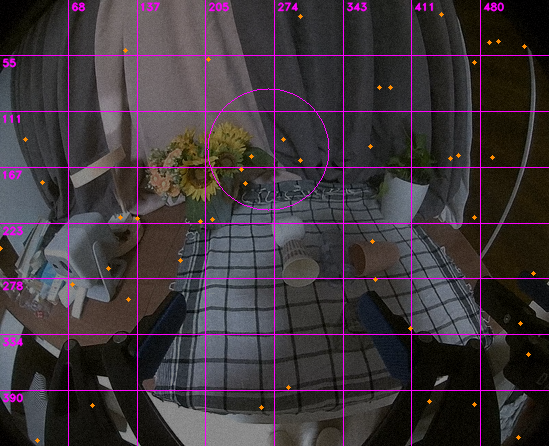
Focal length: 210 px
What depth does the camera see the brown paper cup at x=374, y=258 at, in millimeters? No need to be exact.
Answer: about 391 millimetres
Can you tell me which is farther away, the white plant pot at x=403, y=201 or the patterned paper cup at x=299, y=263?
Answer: the white plant pot
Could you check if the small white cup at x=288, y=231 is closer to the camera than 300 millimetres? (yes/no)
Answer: no
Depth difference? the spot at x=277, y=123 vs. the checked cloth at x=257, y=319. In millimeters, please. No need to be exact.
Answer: about 207 millimetres
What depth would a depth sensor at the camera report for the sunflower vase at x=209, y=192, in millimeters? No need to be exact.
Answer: about 411 millimetres
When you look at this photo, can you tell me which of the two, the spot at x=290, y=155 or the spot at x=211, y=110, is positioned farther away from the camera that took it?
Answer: the spot at x=290, y=155
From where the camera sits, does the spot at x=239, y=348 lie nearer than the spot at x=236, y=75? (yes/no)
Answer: yes
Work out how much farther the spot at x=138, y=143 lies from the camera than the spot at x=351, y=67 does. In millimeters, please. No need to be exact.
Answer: about 156 millimetres
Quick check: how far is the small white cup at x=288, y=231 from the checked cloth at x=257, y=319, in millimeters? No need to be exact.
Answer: about 208 millimetres
